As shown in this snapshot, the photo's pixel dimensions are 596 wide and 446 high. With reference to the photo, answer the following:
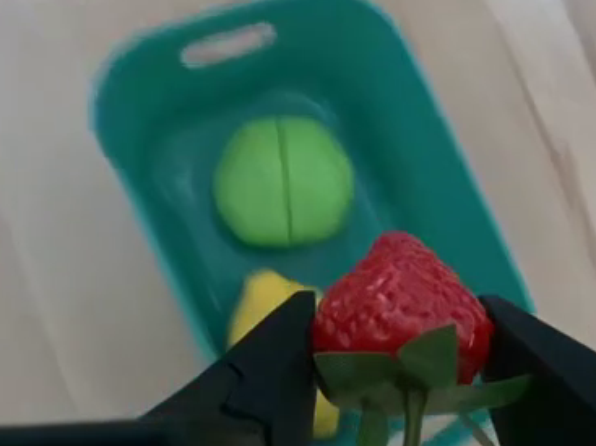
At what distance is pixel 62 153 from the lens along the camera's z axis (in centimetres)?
20.8

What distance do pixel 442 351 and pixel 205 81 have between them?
0.15m

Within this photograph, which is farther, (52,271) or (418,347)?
(52,271)

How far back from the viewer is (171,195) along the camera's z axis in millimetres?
209

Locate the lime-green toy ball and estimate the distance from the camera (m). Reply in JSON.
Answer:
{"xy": [283, 179], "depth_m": 0.181}

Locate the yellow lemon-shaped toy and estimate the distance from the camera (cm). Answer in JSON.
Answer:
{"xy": [259, 299], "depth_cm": 18.0}

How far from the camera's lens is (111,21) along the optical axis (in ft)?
0.72

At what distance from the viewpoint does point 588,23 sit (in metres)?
0.27

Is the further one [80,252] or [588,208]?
[588,208]

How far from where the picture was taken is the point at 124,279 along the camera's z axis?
0.20 m

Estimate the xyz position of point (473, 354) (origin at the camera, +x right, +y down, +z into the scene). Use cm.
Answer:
(2.9, 2.2, 8.5)

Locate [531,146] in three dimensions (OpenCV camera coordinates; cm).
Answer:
(11.6, -3.8, 25.0)

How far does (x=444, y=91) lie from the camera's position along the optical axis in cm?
24.5

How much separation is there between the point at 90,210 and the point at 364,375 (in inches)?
6.07

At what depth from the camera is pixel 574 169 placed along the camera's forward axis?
0.25 m

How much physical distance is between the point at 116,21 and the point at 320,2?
0.300 feet

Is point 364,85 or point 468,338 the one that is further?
point 364,85

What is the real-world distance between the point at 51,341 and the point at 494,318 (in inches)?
6.44

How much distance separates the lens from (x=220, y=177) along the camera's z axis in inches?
7.45
